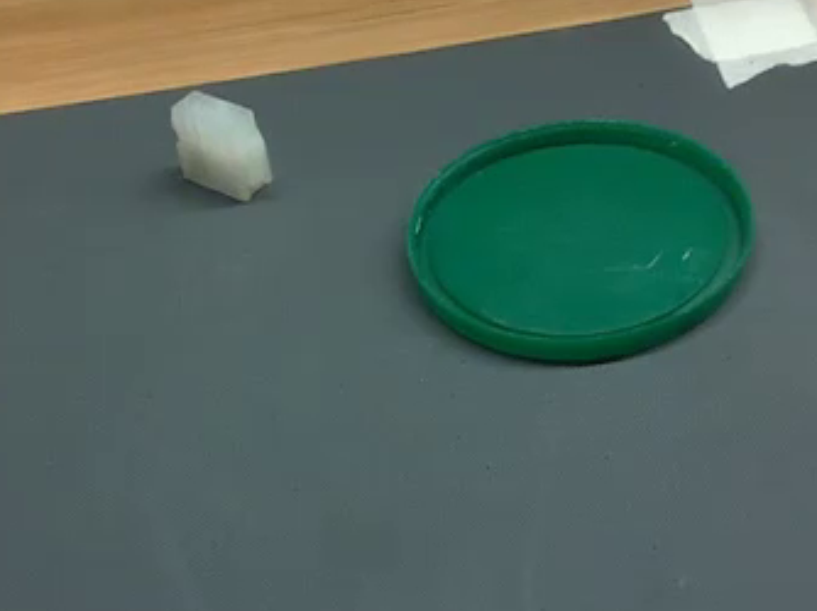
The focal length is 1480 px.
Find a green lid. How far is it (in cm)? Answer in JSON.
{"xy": [580, 235], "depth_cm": 38.1}
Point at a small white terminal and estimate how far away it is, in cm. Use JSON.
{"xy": [221, 147], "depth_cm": 40.7}
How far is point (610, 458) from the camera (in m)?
0.330
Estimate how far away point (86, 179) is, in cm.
43.5
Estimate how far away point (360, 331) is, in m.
0.371
